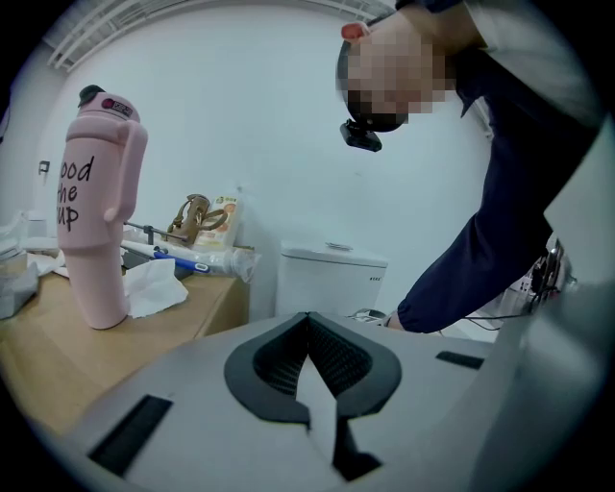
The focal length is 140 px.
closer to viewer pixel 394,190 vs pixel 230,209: pixel 230,209
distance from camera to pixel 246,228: 50.8 cm
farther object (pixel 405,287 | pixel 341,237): pixel 405,287
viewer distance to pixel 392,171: 57.5 cm
